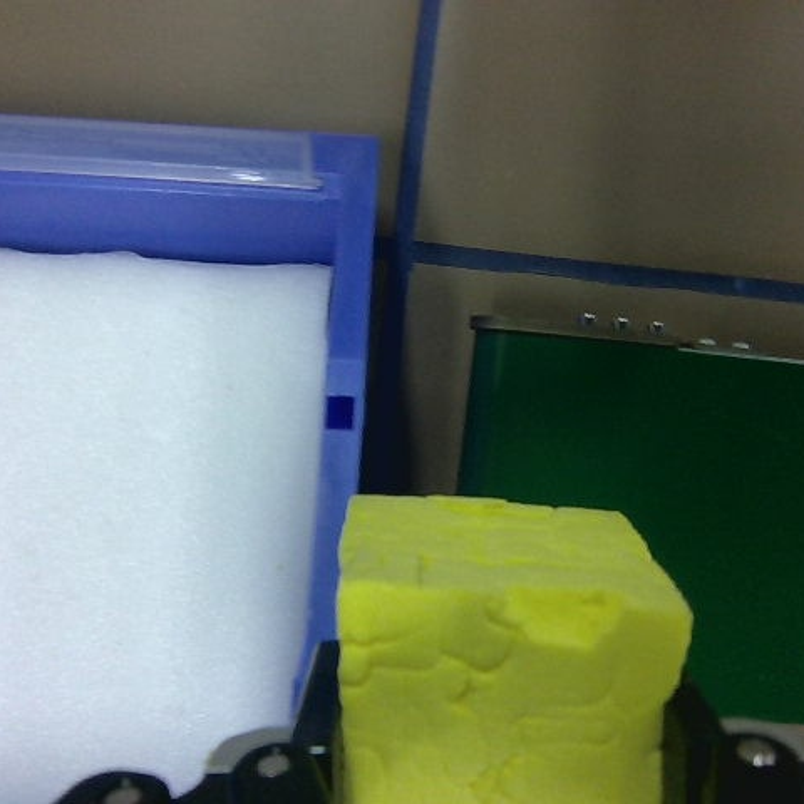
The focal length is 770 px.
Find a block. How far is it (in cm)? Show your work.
Position in the image: (515, 635)
Opposite edges: (342, 649), (685, 649)
Span in pixels = 685 - 342 = 343 px
True span ≈ 5.7 cm
Distance from the camera = focal length * true span / span in pixels = 770 * 5.7 / 343 = 12.8 cm
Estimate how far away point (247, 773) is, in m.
0.108
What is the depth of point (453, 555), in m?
0.140
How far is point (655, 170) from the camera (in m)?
0.369
